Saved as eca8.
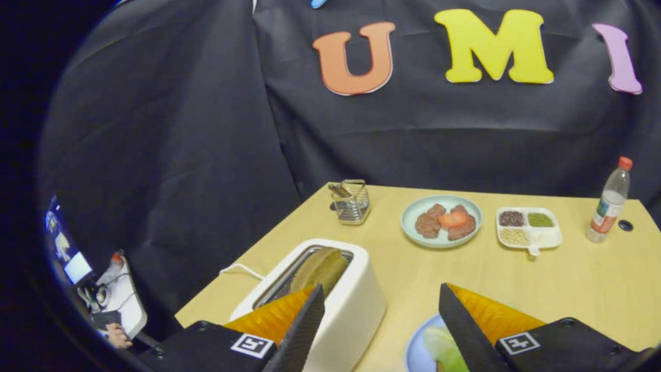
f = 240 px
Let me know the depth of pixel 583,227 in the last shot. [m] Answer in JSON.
{"estimate_m": 0.305}
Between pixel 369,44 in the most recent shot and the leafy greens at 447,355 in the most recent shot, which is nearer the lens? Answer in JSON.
{"estimate": "leafy greens at 447,355 in the most recent shot"}
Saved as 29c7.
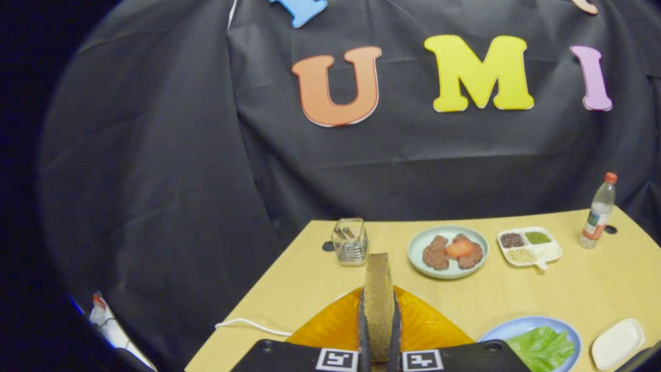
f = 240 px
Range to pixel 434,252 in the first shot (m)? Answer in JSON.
{"estimate_m": 0.442}
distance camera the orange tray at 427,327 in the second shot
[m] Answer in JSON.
{"estimate_m": 0.081}
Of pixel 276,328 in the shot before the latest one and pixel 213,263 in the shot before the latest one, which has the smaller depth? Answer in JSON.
{"estimate": "pixel 276,328 in the shot before the latest one"}
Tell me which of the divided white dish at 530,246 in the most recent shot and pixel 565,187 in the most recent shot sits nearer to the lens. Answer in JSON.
{"estimate": "divided white dish at 530,246 in the most recent shot"}
